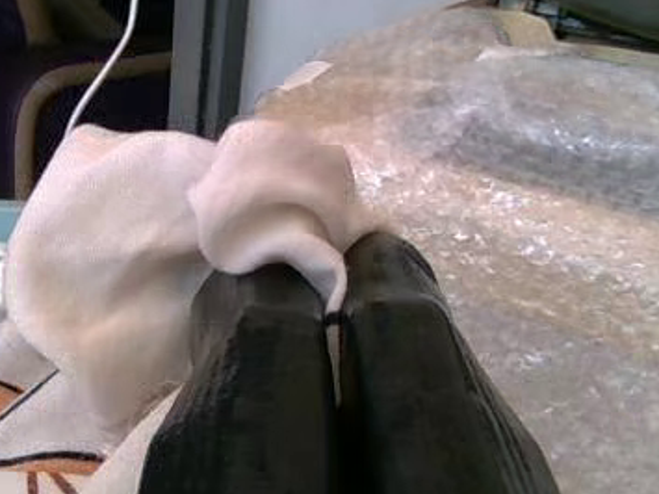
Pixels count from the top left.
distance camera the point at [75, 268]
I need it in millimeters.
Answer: 98mm
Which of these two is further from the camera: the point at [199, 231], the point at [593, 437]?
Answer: The point at [593, 437]
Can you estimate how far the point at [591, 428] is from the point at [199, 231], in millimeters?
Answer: 234mm
